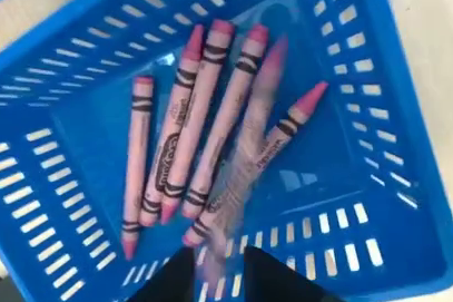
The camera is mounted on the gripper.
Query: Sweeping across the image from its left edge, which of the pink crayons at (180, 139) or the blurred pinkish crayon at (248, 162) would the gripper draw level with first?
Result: the pink crayons
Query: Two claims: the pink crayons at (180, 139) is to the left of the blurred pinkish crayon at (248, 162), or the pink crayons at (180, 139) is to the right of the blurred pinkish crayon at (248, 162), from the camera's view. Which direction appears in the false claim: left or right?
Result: right
